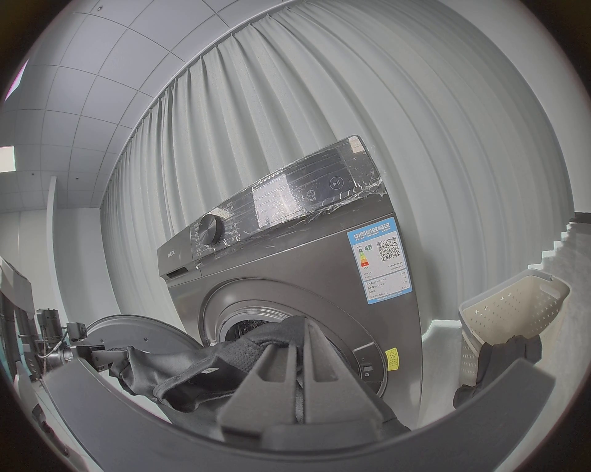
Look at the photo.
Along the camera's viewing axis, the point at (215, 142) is 0.92 m out.
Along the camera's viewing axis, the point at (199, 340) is 0.37 m out.
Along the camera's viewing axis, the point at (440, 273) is 0.63 m out.
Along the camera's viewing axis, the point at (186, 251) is 0.33 m out.
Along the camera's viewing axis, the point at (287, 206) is 0.23 m out.
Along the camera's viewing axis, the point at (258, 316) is 0.28 m out.
